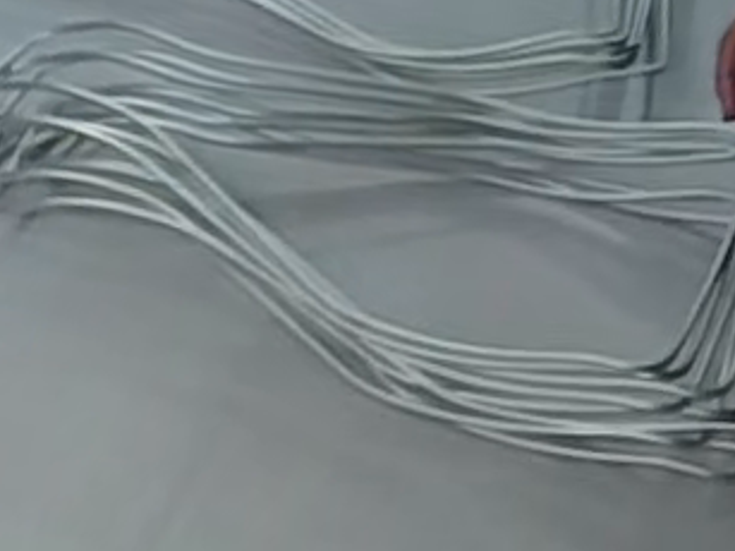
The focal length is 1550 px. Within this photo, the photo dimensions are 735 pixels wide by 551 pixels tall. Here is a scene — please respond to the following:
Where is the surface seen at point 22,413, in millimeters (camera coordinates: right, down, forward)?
(-198, 79, 908)

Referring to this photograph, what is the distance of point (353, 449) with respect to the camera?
899 millimetres

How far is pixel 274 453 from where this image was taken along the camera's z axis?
0.897 meters

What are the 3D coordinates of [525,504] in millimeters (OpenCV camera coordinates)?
(88, 127, 863)

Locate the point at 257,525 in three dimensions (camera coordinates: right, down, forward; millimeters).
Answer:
(-60, 137, 864)

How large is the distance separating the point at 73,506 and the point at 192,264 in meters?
0.177

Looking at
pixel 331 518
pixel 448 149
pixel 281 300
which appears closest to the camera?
pixel 331 518

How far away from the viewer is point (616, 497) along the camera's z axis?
85.8 centimetres

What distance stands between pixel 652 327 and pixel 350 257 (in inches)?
8.12

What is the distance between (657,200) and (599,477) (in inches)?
10.65

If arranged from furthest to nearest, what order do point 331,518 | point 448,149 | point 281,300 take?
point 448,149 → point 281,300 → point 331,518

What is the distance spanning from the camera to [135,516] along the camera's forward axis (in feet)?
2.840

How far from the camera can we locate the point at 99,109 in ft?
3.362

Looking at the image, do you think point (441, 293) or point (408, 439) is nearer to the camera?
point (408, 439)

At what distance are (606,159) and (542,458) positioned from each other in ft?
0.915

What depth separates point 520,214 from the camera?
42.27 inches

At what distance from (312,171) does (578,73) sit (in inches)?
8.74

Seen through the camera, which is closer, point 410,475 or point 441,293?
point 410,475

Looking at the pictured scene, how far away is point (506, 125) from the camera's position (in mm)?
1088

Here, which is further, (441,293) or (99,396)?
(441,293)

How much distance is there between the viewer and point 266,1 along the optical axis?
1225 millimetres

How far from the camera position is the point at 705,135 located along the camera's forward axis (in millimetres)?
1048

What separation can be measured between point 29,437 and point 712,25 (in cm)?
74.6
